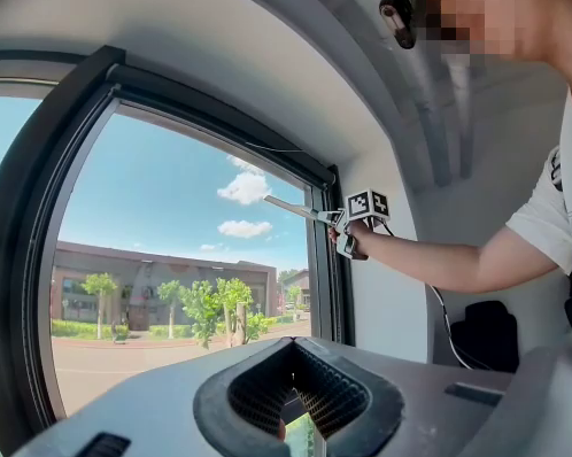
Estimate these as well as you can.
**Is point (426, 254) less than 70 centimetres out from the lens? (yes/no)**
yes

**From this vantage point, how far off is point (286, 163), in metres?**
That's 0.60 metres.

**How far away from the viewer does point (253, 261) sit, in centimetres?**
Maybe 52 centimetres.

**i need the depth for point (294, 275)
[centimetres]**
That's 62 centimetres.

